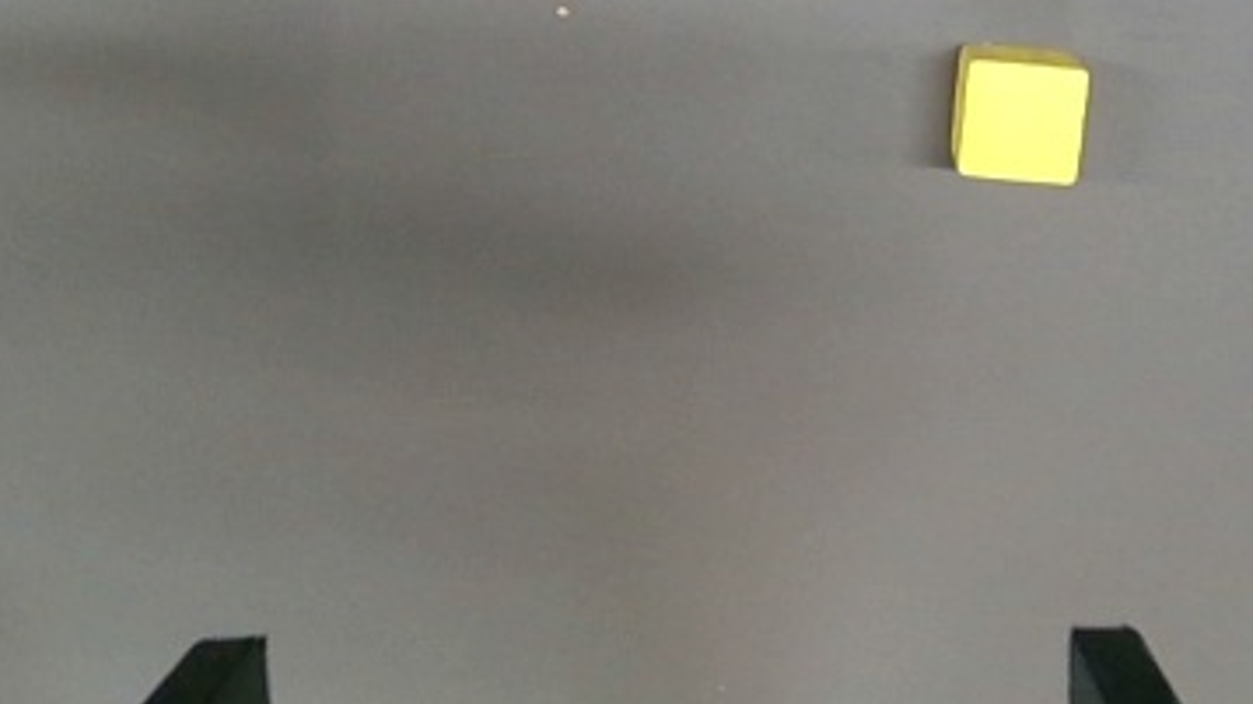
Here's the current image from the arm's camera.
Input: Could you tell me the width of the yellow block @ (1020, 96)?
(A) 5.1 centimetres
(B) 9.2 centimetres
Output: (A) 5.1 centimetres
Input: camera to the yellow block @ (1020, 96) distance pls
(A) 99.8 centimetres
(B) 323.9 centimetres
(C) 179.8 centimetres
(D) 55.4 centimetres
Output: (D) 55.4 centimetres
